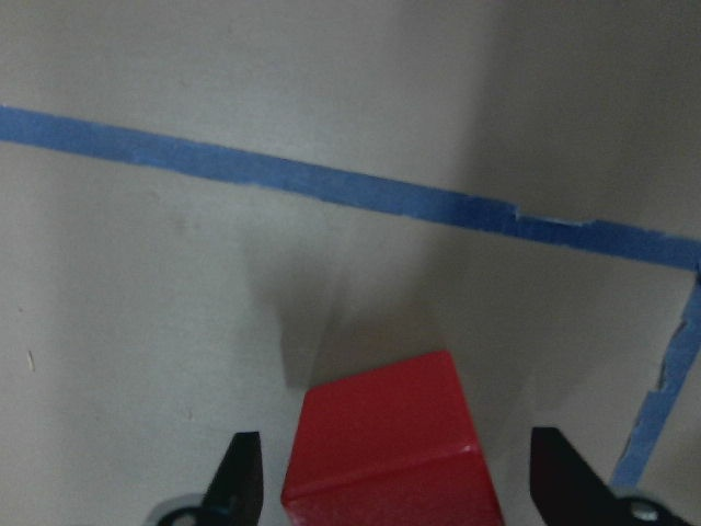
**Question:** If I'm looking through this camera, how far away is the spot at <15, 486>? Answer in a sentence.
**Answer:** Seen from the camera, the spot at <15, 486> lies at a depth of 18.0cm.

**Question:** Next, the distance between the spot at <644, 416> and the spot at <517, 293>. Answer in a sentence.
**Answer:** A straight line from the spot at <644, 416> to the spot at <517, 293> would be 6.2cm long.

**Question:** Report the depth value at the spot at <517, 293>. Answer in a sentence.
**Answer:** Judging by eye, the spot at <517, 293> is 15.3cm from the camera.

